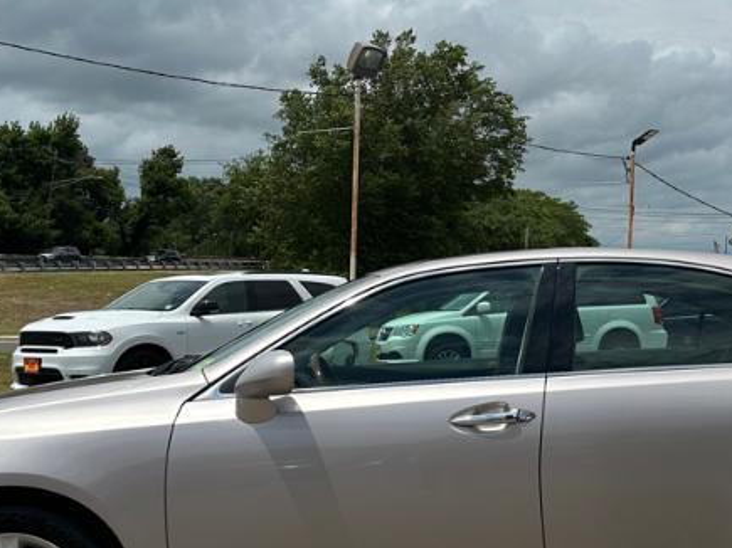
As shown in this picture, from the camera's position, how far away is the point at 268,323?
4.25 metres

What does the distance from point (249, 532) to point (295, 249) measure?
48466mm

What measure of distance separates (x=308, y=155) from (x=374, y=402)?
154 feet

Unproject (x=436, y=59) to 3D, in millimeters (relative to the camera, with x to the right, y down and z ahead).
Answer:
(3223, -9582, 54469)

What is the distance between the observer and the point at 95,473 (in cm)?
379

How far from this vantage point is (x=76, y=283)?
5548 centimetres

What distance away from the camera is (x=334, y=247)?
5157 centimetres

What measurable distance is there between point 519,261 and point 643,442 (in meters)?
0.78

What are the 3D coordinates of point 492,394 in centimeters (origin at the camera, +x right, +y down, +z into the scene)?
(40, 38, 379)

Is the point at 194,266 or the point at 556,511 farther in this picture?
the point at 194,266

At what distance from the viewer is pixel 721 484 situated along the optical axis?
3.71 m

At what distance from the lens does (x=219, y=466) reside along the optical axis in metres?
3.78

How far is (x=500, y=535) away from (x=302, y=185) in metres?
47.4

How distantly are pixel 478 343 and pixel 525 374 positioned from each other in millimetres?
194

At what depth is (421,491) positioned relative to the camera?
3.73 meters

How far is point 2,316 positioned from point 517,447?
42469 mm

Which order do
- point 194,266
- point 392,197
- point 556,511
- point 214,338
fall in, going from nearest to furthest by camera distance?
point 556,511
point 214,338
point 392,197
point 194,266

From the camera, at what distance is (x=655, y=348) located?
12.8 feet

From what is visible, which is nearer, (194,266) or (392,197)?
(392,197)

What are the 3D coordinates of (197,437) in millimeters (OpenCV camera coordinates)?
(-523, 516, 3810)

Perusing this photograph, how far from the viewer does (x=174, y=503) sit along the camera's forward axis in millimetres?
3772

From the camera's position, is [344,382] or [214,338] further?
[214,338]

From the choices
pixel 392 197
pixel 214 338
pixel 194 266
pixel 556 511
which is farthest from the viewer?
pixel 194 266
